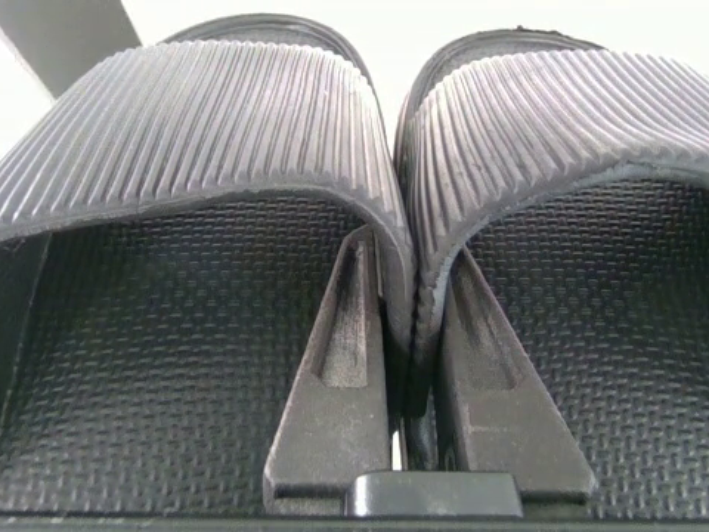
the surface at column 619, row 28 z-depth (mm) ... 288
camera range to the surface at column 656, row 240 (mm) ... 132
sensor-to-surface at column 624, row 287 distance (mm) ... 129
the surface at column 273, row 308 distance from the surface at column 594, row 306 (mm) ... 86
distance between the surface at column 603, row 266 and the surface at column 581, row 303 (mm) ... 13
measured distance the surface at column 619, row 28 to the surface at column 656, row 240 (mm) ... 223
